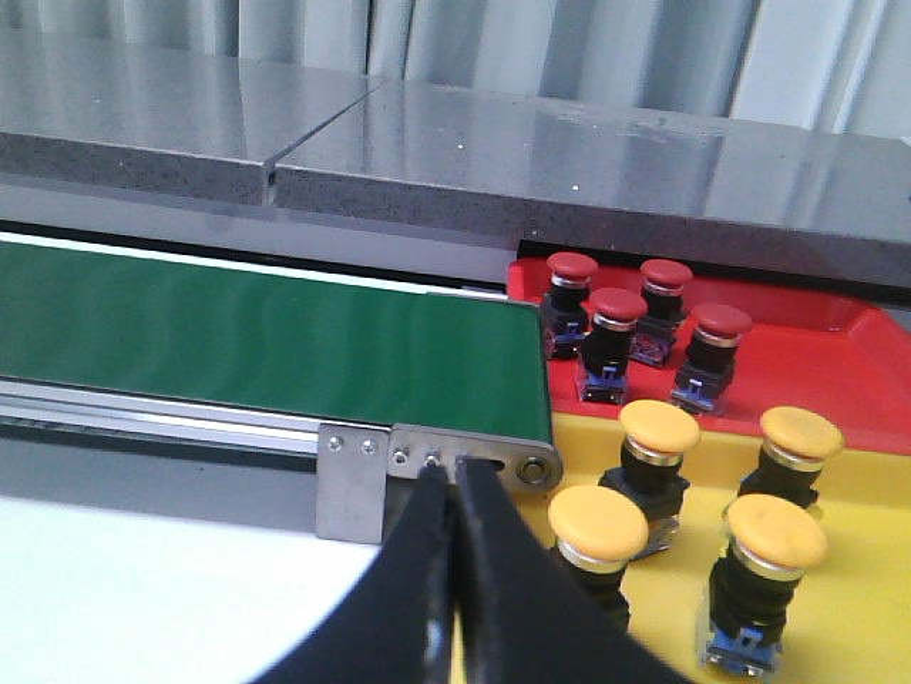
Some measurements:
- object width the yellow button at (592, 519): 0.037m
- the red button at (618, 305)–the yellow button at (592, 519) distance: 0.209m
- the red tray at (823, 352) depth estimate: 0.593m
